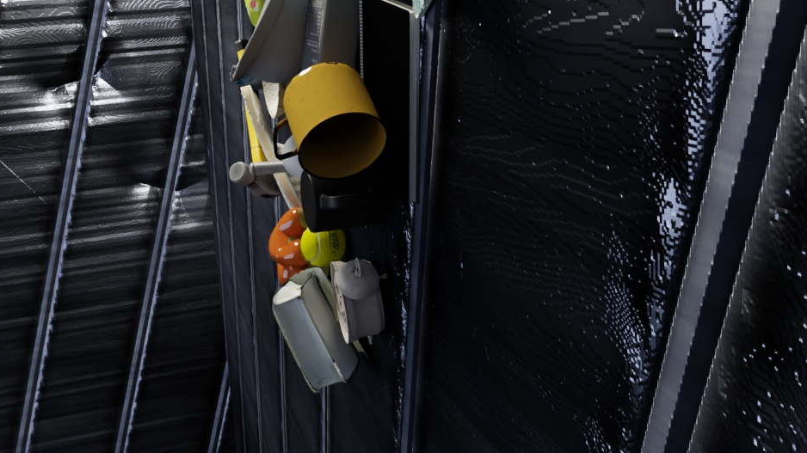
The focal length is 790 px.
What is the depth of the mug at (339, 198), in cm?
95.1
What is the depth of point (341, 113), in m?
0.832
